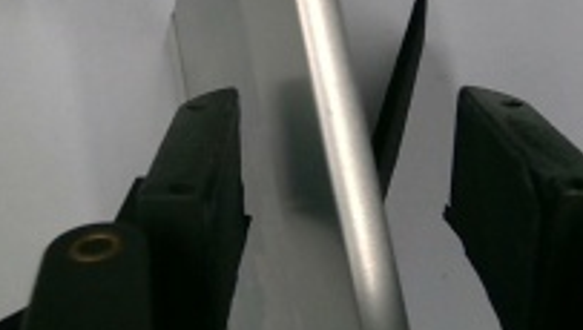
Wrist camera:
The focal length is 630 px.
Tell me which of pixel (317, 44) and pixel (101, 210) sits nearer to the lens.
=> Pixel (317, 44).
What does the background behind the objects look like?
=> It is a plain, pale grey surface with soft shadows and no pattern.
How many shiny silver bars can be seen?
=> Just one
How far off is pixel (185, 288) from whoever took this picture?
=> Roughly 8 centimetres.
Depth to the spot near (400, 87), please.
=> Roughly 22 centimetres.
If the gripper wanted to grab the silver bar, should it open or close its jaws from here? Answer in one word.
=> Close
